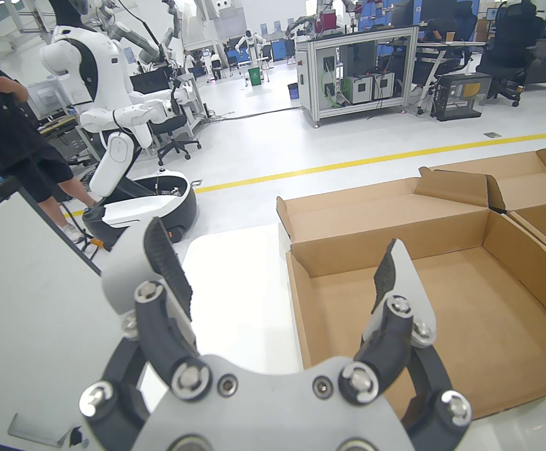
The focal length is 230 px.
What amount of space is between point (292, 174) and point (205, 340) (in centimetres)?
187.5

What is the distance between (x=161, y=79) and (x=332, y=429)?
3.409m

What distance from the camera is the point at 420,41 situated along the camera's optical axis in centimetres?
243.8

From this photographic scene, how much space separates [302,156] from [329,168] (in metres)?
0.401

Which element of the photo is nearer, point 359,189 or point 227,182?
point 359,189

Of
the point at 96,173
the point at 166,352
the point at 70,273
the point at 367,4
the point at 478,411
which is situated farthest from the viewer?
the point at 367,4

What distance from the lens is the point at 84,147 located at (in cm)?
327.7

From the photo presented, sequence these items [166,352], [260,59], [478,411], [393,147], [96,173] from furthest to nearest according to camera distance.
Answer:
[260,59] → [393,147] → [96,173] → [478,411] → [166,352]

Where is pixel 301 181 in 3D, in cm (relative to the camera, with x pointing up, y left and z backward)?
(38.0, -24.4, -195.1)

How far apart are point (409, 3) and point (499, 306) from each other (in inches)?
145.14

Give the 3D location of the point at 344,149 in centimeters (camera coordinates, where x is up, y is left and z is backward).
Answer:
(75.7, -72.0, -225.3)

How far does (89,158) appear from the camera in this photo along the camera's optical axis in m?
3.469

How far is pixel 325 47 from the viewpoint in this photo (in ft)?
7.811

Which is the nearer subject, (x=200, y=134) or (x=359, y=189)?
(x=359, y=189)

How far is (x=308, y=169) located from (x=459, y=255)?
1.834m

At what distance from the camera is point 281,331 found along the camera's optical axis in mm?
313

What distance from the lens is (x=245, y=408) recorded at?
53 mm

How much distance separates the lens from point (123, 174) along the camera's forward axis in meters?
1.421

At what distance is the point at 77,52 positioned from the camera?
93.6cm

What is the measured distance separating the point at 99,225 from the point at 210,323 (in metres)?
1.504

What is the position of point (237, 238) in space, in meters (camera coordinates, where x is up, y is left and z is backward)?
(-0.028, 0.074, -0.474)

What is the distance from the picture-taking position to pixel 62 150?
2.911m

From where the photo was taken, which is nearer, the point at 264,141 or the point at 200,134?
the point at 264,141
